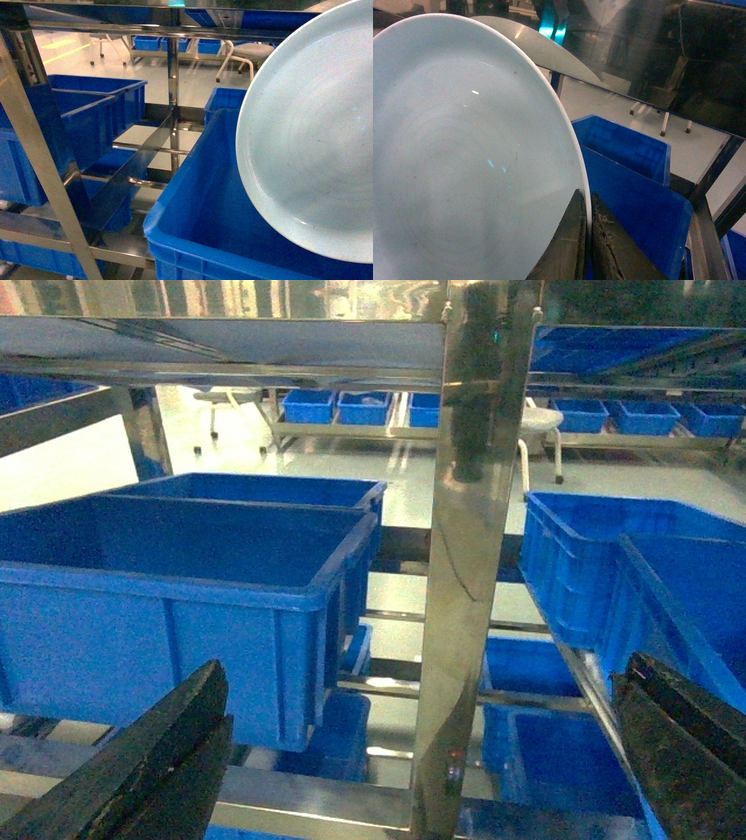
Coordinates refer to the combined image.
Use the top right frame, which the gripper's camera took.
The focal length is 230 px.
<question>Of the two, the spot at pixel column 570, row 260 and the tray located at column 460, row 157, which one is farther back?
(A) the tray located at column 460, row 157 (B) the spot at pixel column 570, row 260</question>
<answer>A</answer>
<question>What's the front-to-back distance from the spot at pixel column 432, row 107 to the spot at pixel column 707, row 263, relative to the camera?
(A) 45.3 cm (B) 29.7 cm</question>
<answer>A</answer>
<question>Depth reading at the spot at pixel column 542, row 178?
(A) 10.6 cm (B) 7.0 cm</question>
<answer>A</answer>
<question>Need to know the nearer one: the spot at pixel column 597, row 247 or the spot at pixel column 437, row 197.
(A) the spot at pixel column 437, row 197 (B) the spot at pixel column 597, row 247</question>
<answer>B</answer>
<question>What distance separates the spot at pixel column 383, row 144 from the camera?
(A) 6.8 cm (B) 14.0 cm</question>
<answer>B</answer>
